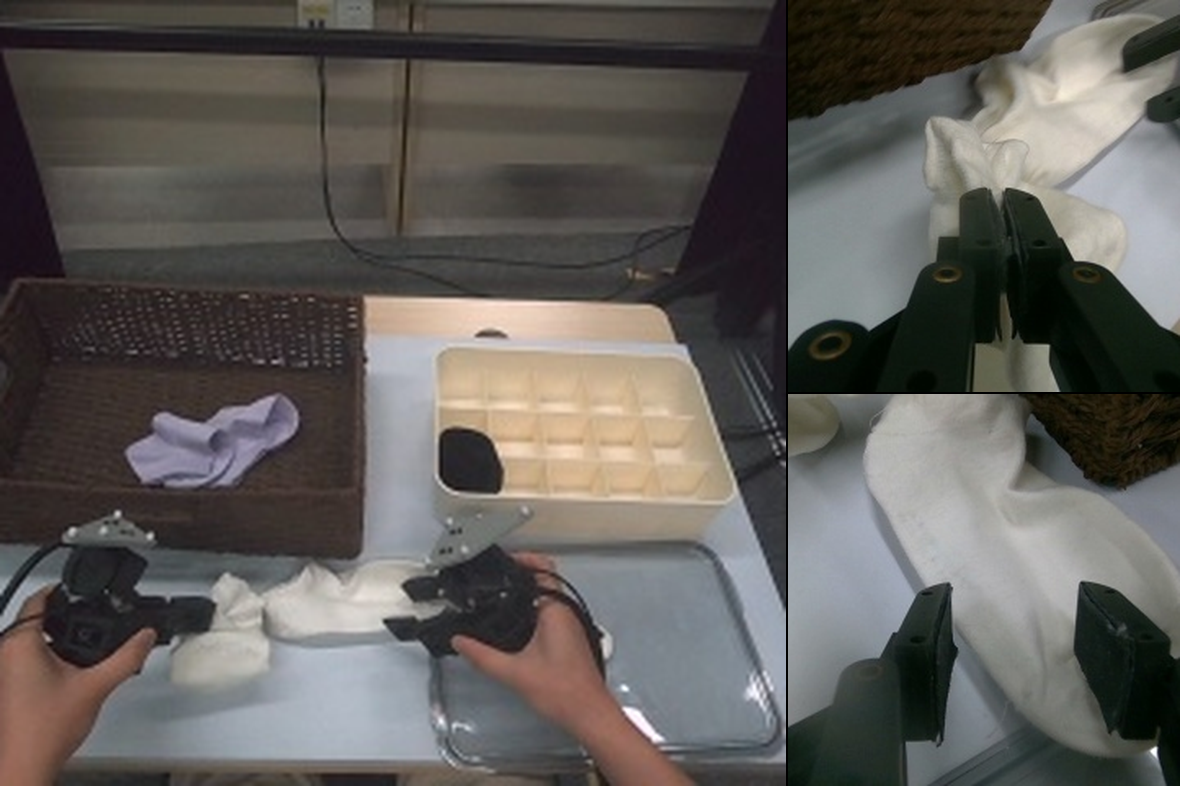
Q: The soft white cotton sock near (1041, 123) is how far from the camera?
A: 18.7 cm.
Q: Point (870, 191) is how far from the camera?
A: 15.7 cm.
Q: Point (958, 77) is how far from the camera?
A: 19.9 cm.
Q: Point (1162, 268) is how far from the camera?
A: 20.7 cm.
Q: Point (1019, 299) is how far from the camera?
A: 8.3 cm.
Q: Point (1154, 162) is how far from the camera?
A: 23.5 cm.
